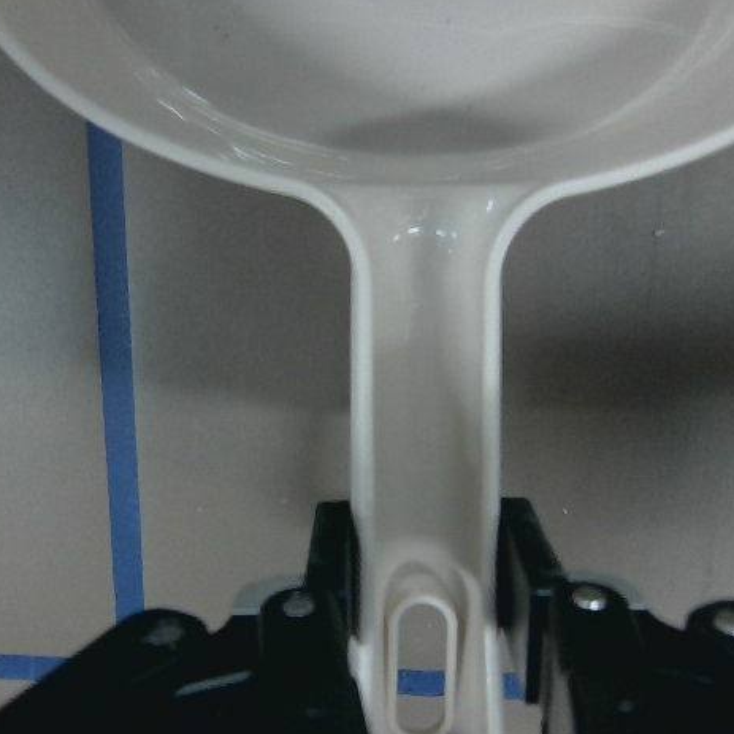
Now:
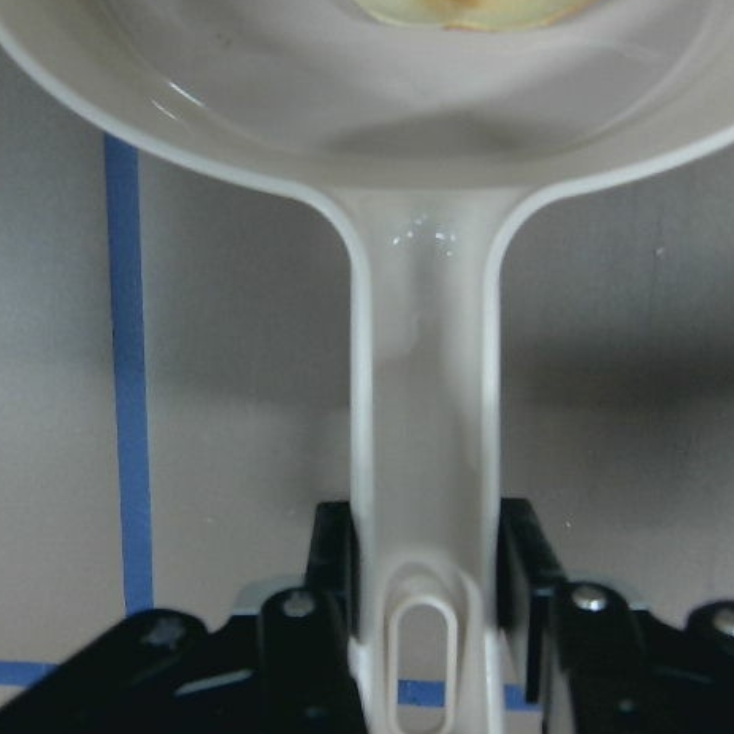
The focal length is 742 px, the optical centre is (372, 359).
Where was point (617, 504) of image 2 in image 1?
[614, 491]
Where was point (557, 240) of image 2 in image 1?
[554, 222]
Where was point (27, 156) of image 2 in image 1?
[7, 137]
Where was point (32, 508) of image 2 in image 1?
[18, 499]
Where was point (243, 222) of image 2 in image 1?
[231, 205]
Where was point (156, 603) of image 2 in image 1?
[147, 595]
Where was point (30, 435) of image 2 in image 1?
[15, 424]
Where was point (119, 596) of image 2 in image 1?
[108, 588]
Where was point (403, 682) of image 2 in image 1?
[401, 676]
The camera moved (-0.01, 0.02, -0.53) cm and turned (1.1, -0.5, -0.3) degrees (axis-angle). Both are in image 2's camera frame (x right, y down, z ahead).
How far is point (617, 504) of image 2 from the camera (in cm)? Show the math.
Same point in image 1: (614, 491)
Lens distortion: small
Corrected for the turn = (614, 491) rotated by (-1.1, 0.5, 0.3) degrees = (621, 507)
Parallax in x = 621 - 617 = 4 px, too small to triangulate
Estimated depth ~ 23.7 cm
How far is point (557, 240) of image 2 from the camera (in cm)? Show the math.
Same point in image 1: (554, 222)
Lens distortion: small
Corrected for the turn = (554, 222) rotated by (-1.1, 0.5, 0.3) degrees = (561, 237)
Parallax in x = 561 - 557 = 4 px, too small to triangulate
Estimated depth ~ 22.0 cm
